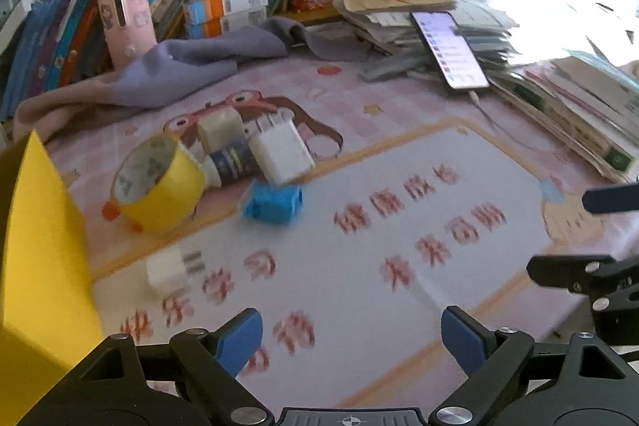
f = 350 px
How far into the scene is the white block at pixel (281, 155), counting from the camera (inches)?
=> about 11.6 inches
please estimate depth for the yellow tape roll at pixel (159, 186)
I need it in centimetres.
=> about 24.1 centimetres
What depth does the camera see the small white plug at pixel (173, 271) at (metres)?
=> about 0.229 metres
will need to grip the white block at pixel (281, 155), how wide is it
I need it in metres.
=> about 0.045 metres
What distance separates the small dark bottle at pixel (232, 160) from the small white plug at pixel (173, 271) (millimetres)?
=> about 120 millimetres
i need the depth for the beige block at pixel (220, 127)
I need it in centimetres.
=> about 30.6 centimetres
